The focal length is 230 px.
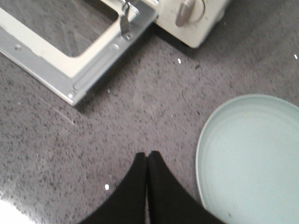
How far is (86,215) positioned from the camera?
22.3 centimetres

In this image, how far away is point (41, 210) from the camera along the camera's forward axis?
217 millimetres

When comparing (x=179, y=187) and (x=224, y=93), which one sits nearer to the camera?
(x=179, y=187)

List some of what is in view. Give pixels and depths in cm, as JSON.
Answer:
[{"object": "knob", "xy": [187, 12], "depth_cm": 25.1}, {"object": "pale green plate", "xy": [252, 153], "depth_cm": 28.6}]

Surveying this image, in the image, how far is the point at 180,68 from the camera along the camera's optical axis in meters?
0.322

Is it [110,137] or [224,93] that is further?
[224,93]

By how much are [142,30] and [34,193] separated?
0.699ft

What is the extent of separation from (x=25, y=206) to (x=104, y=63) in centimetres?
16.2

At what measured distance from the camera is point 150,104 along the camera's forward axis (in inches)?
11.34

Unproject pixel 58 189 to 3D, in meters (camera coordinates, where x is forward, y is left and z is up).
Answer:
(0.227, 0.092, -0.081)

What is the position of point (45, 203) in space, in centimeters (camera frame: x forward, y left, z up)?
(22.0, 10.1, -9.2)

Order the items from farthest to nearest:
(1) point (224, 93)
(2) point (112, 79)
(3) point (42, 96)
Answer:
(1) point (224, 93), (2) point (112, 79), (3) point (42, 96)

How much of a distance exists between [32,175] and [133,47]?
0.199 metres

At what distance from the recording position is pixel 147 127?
0.274 metres

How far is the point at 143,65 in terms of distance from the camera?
1.019 ft

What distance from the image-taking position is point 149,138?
0.270 meters

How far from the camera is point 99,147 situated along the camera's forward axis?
252mm

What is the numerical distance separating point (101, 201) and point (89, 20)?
0.236m
